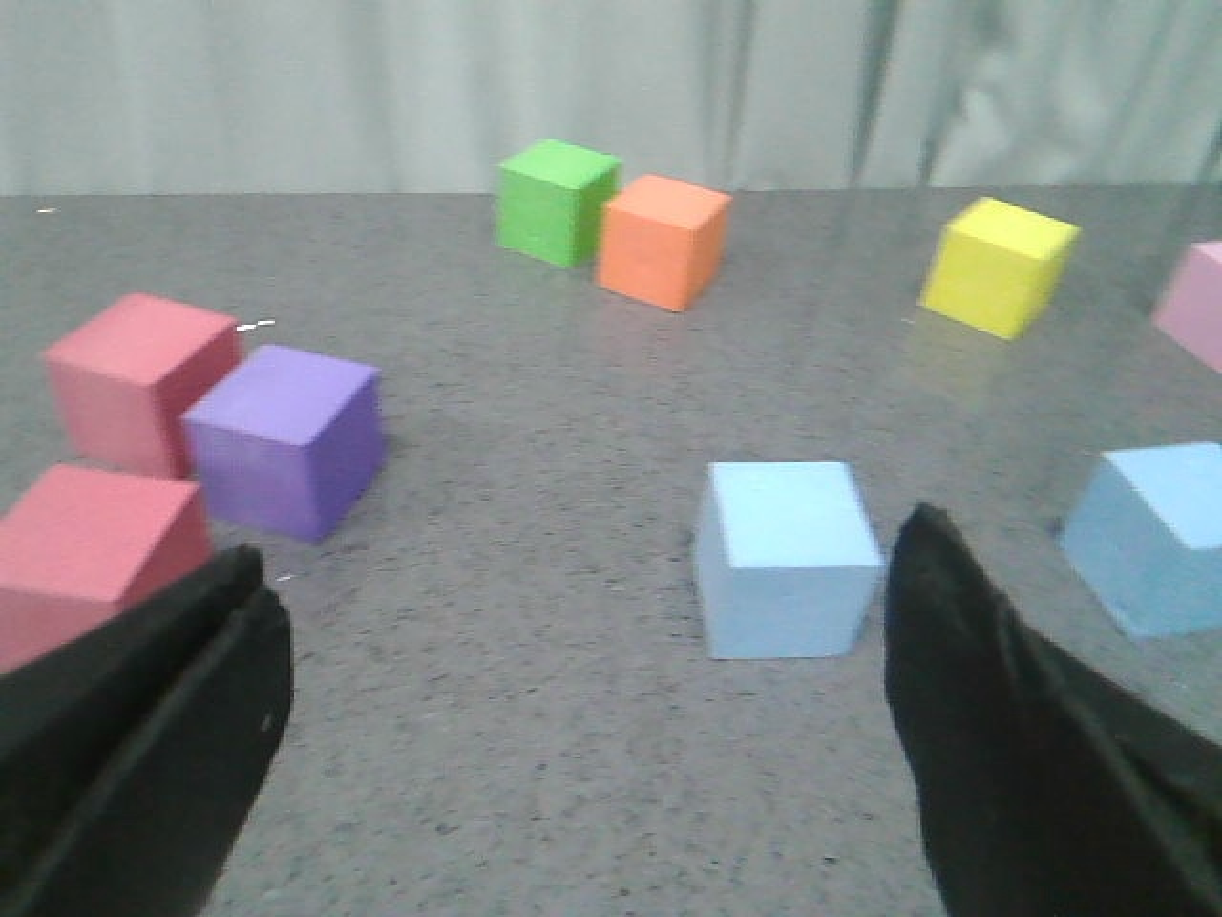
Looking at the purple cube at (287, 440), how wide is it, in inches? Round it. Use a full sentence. The purple cube at (287, 440) has a width of 4 in.
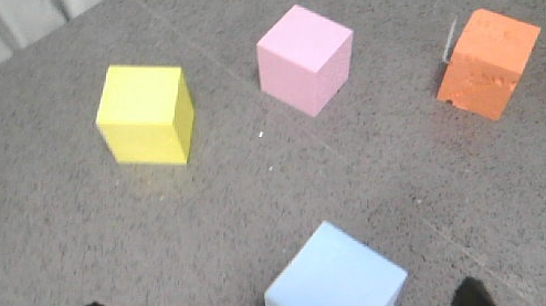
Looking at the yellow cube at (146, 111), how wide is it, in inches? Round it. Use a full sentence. The yellow cube at (146, 111) has a width of 3 in.
